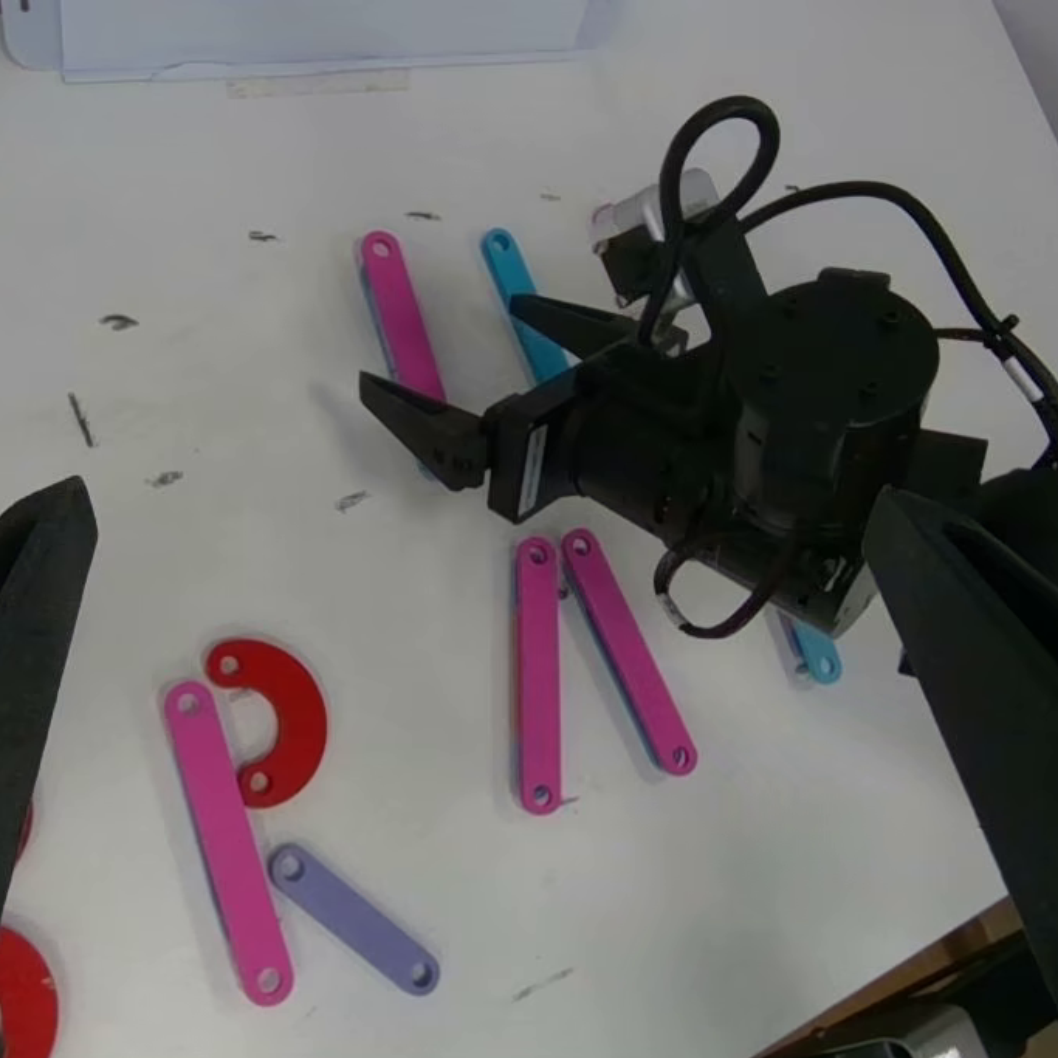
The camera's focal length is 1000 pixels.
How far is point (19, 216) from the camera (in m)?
0.446
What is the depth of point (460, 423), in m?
0.423
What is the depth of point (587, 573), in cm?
49.1
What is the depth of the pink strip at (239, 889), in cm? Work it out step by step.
Actual span: about 13.1 cm
Edge pixels: (181, 684), (273, 1004)
Span in the image = sqrt((273 - 181)^2 + (1004 - 684)^2) = 333 px
Depth = focal length * actual span / span in the image = 1000 * 13.1 / 333 = 39.3 cm
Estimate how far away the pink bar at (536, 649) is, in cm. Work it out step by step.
Actual span: about 13.1 cm
Edge pixels: (535, 536), (539, 813)
Span in the image = sqrt((539 - 535)^2 + (813 - 536)^2) = 277 px
Depth = focal length * actual span / span in the image = 1000 * 13.1 / 277 = 47.3 cm
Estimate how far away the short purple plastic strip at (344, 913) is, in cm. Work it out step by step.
Actual span: about 8.9 cm
Edge pixels: (273, 854), (434, 987)
Span in the image = sqrt((434 - 273)^2 + (987 - 854)^2) = 209 px
Depth = focal length * actual span / span in the image = 1000 * 8.9 / 209 = 42.6 cm
